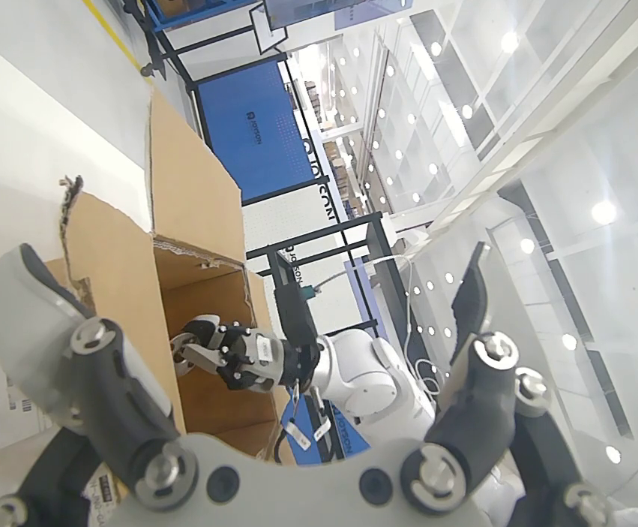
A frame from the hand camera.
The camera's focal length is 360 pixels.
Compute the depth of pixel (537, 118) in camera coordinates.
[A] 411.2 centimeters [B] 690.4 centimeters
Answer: [A] 411.2 centimeters
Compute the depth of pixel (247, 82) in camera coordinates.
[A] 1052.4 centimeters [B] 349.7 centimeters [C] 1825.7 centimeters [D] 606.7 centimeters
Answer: [B] 349.7 centimeters
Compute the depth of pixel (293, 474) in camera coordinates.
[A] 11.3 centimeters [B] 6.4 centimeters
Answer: [B] 6.4 centimeters
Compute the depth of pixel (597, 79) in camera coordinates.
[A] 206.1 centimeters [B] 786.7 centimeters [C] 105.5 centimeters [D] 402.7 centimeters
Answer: [D] 402.7 centimeters
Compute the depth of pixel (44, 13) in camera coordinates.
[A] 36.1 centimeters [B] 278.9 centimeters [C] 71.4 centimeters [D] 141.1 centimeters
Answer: [D] 141.1 centimeters
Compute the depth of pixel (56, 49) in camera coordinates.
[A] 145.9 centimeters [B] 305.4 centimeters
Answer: [A] 145.9 centimeters
